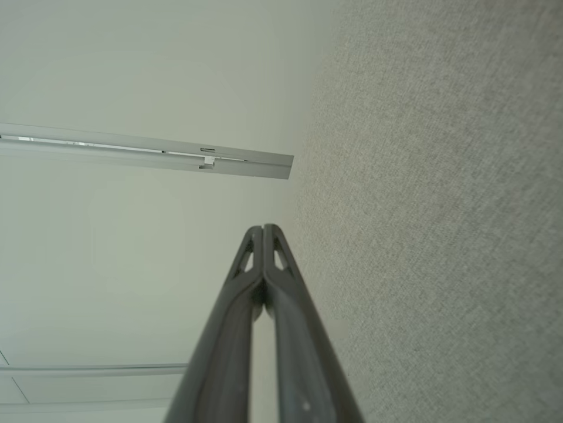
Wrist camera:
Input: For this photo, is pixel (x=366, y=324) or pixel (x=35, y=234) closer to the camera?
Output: pixel (x=366, y=324)
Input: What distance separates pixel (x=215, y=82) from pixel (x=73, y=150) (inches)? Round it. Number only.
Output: 13
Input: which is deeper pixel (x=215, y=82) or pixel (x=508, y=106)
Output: pixel (x=215, y=82)
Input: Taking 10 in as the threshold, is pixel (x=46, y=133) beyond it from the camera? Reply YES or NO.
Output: YES.
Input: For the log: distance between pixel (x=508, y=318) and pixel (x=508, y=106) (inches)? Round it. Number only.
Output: 4
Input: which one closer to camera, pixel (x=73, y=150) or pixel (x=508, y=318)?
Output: pixel (x=508, y=318)
